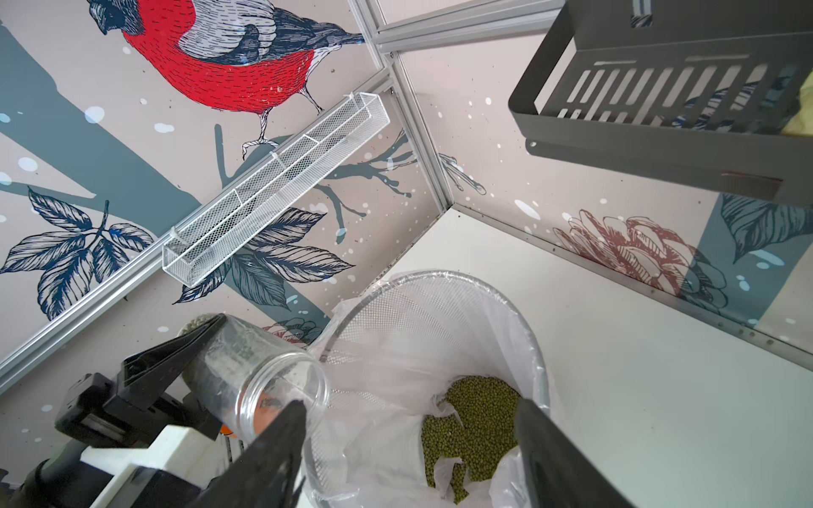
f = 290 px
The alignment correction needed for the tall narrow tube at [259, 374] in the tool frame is 11 centimeters left and 8 centimeters down.
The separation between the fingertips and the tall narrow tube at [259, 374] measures 16 centimeters.
